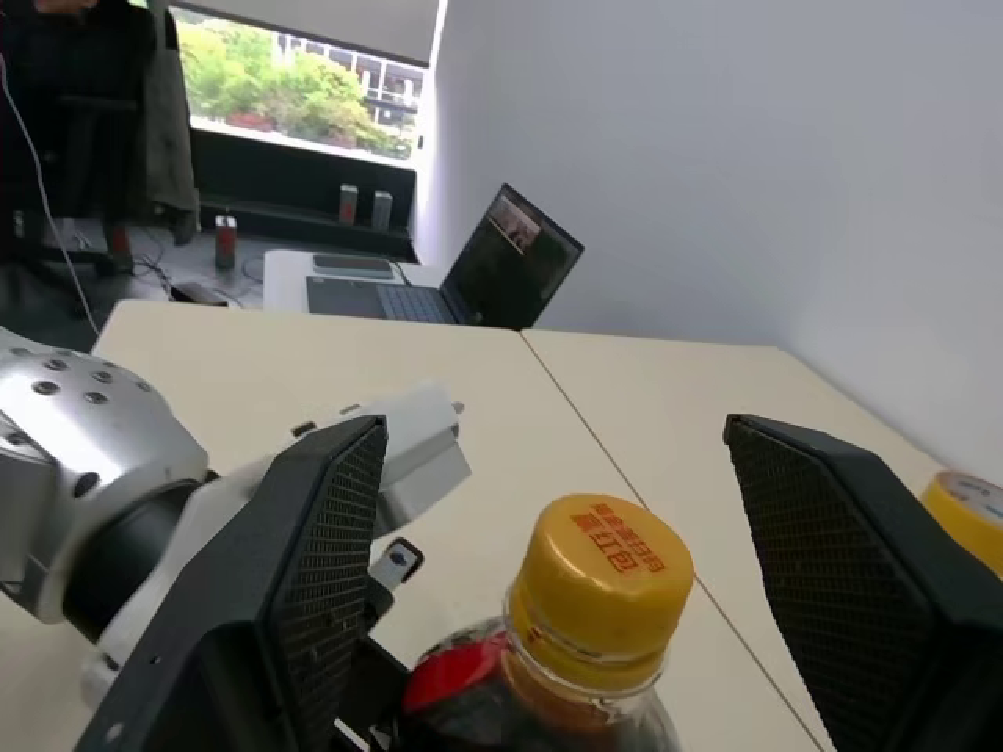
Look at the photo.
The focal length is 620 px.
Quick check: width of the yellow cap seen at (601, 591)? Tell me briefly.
Approximately 2.8 cm.
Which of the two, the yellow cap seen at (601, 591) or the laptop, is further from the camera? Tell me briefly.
The laptop is the more distant one.
